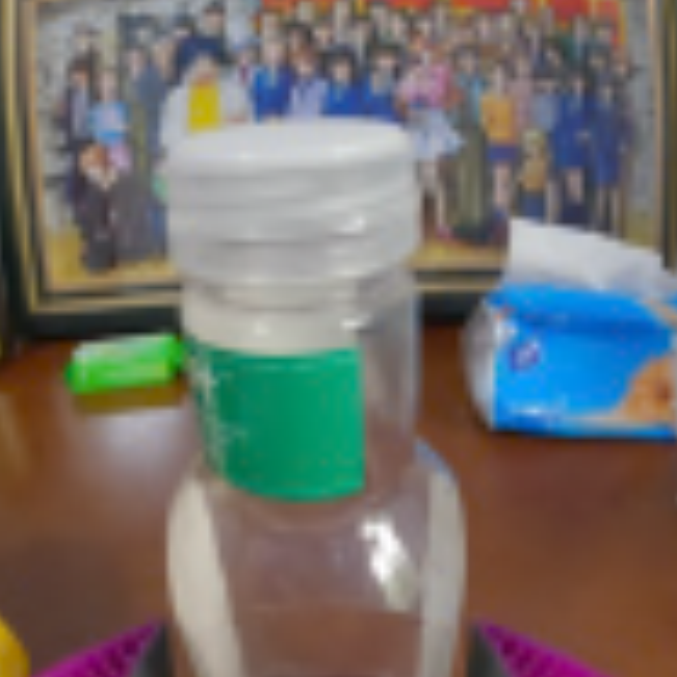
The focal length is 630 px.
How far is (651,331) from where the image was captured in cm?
34.8

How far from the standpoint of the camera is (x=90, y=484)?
34.4cm

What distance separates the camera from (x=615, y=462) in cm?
34.4

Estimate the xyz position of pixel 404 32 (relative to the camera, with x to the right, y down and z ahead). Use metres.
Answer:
(0.052, -0.242, 0.459)

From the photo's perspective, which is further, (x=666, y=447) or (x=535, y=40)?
(x=535, y=40)

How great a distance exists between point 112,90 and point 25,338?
0.228 metres

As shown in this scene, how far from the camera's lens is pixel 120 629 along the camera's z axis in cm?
24.9

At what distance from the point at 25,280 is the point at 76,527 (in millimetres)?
274

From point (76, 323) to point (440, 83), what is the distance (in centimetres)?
35.5

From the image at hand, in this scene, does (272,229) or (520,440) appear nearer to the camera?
(272,229)

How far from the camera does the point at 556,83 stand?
1.534 ft

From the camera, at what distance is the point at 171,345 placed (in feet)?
1.504

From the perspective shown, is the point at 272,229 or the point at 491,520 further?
the point at 491,520

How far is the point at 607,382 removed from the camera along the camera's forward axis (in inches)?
13.95

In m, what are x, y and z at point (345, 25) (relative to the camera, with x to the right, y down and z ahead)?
(0.007, -0.248, 0.459)

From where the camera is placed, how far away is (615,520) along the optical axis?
0.302 meters

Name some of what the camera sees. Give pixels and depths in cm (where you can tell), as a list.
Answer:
- desk (600, 564): 27.6 cm
- clear bottle (309, 527)

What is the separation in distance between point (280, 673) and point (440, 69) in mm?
460
